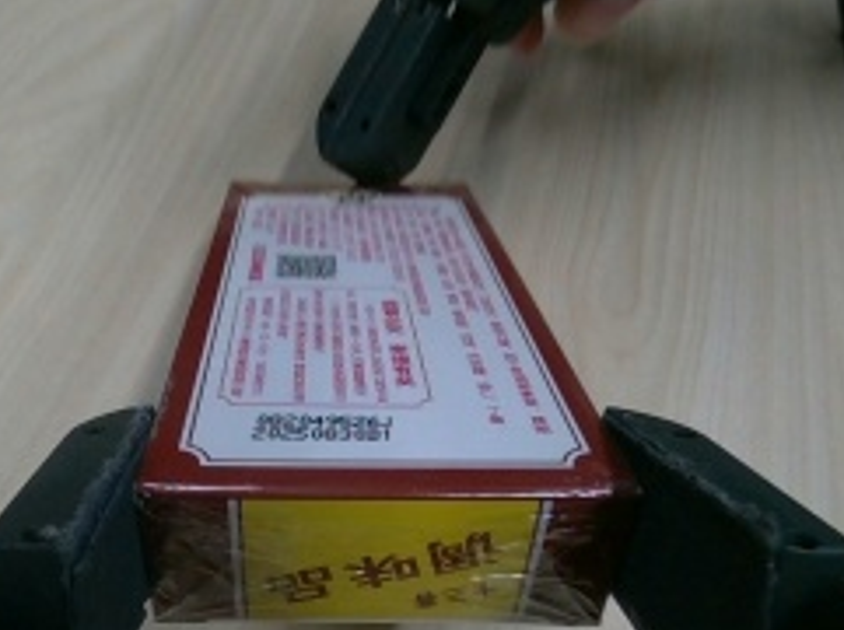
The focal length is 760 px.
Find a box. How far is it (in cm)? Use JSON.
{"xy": [386, 481], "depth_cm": 7.9}
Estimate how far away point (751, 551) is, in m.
0.067
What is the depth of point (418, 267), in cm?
13.3
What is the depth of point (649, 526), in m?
0.079
